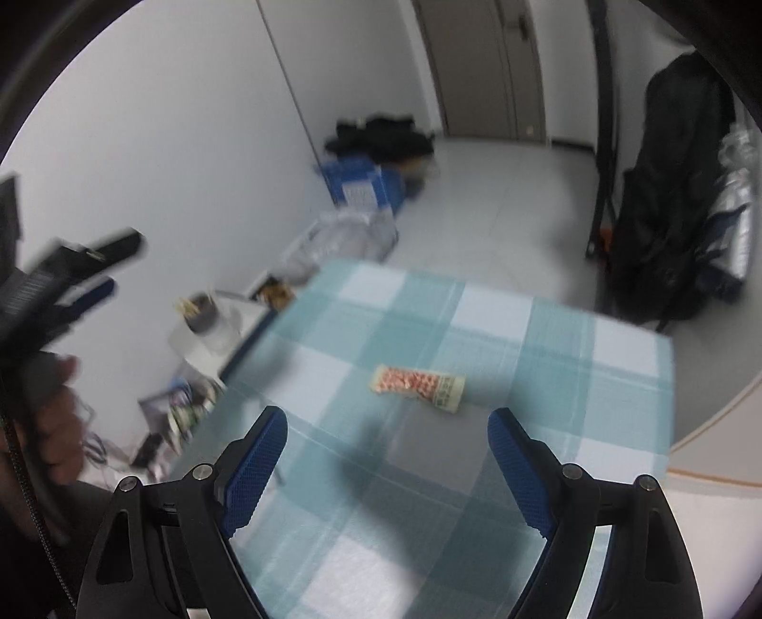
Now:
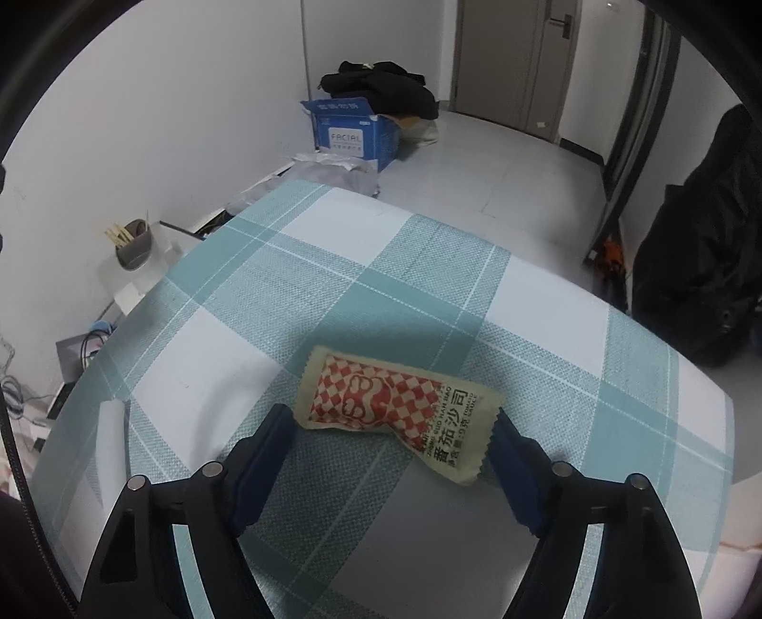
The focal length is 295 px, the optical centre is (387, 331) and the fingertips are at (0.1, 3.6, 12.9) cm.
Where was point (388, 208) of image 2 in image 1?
[391, 272]
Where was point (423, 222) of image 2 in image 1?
[414, 276]
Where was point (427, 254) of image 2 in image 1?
[418, 296]
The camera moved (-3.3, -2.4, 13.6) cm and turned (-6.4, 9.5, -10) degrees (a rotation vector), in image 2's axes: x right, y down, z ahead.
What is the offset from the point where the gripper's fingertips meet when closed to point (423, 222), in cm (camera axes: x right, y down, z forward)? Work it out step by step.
Match in image 1: (414, 276)
Lens distortion: small
Without the rotation = (414, 276) rotated by (6.4, -9.5, 10) degrees = (378, 243)
Shift in x = 378 - 423 = -45 px
Pixels from centre = 378 - 387 = -9 px
Depth = (focal length · move right - pixels from centre · move ahead) / shift = (295 · (-3.3) - (-9) · 13.6) / (-45) = (-973.5 - (-122.4)) / (-45) = -851.1 / (-45) = 18.9 cm
Right of the camera ≈ 2.4 cm
Down from the camera ≈ -7.4 cm
From the fingertips = (right, down, depth) - fingertips = (2.4, -7.4, 18.9) - (0.1, 3.6, 12.9) = (2.3, -11.0, 6.0) cm
Between the fingers? no
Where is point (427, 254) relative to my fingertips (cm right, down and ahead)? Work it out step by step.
Match in image 1: (418, 296)
Lens distortion: small
Without the rotation = (418, 296) rotated by (6.4, -9.5, 10) degrees = (378, 264)
Shift in x = 378 - 427 = -49 px
Pixels from centre = 378 - 387 = -9 px
Depth = (focal length · move right - pixels from centre · move ahead) / shift = (295 · (-3.3) - (-9) · 13.6) / (-49) = (-973.5 - (-122.4)) / (-49) = -851.1 / (-49) = 17.4 cm
Right of the camera ≈ 2.4 cm
Down from the camera ≈ -4.7 cm
From the fingertips = (right, down, depth) - fingertips = (2.4, -4.7, 17.4) - (0.1, 3.6, 12.9) = (2.3, -8.3, 4.5) cm
Between the fingers? no
